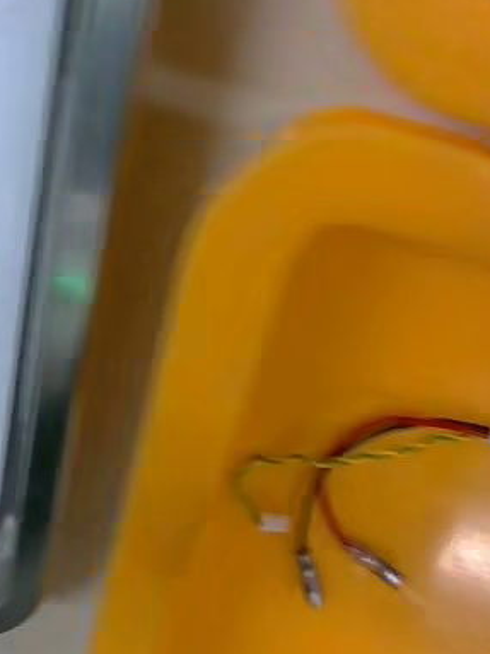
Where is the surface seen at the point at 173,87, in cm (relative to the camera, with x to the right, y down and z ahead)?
(-1.7, -5.7, 16.3)

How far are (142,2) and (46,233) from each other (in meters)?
0.071

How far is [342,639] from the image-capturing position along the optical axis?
0.755ft

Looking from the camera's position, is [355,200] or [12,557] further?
[12,557]

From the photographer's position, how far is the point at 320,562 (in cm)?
21.5

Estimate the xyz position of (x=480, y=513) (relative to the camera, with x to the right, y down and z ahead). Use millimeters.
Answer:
(71, 56, 202)

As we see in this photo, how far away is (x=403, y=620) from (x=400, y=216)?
0.170 metres

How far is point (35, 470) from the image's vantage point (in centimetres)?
17.5

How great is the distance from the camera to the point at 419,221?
102 mm

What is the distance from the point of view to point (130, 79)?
13.1cm

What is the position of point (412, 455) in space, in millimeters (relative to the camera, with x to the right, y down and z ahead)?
(48, 37, 195)

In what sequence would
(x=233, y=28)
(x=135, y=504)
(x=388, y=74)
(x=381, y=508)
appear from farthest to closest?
(x=381, y=508)
(x=233, y=28)
(x=135, y=504)
(x=388, y=74)

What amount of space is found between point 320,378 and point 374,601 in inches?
3.40

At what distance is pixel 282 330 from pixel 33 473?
0.253 ft

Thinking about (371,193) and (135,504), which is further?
(135,504)

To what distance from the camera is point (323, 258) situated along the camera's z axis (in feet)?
0.572

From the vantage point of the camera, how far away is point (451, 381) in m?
0.185

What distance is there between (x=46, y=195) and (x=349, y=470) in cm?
11.5

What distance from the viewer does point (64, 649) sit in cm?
25.4

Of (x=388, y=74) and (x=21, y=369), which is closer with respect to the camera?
(x=388, y=74)

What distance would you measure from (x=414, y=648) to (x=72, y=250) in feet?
0.587

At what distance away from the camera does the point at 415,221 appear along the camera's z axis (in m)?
0.102

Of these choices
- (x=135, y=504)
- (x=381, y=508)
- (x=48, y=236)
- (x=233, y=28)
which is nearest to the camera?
(x=135, y=504)
